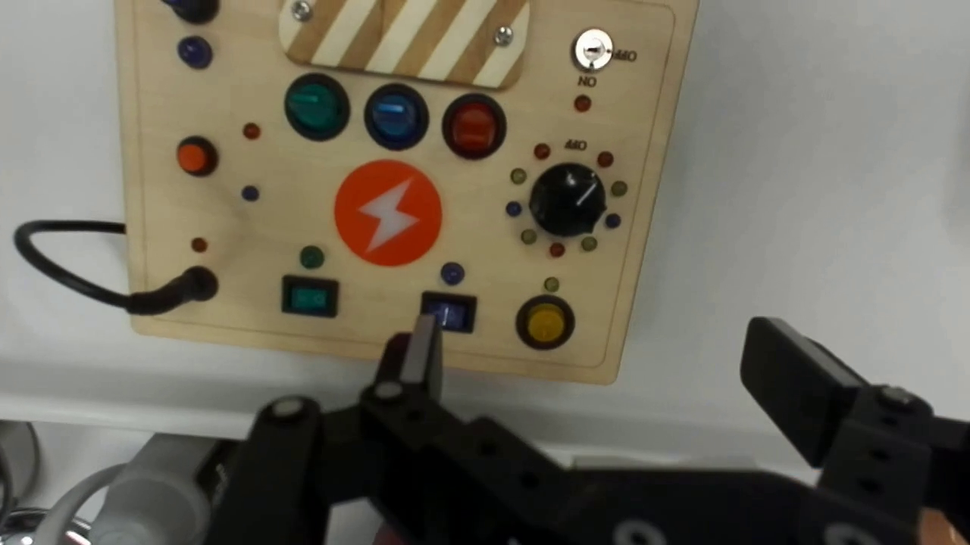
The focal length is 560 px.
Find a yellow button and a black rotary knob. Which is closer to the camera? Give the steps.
Yellow button: at (547, 316), depth ~ 20.8 cm
Black rotary knob: at (567, 201), depth ~ 18.5 cm
Comparison: 18.5 < 20.8
Closer: black rotary knob
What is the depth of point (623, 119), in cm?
19.2
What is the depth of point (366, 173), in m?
0.199
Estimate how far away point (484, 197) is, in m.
0.200
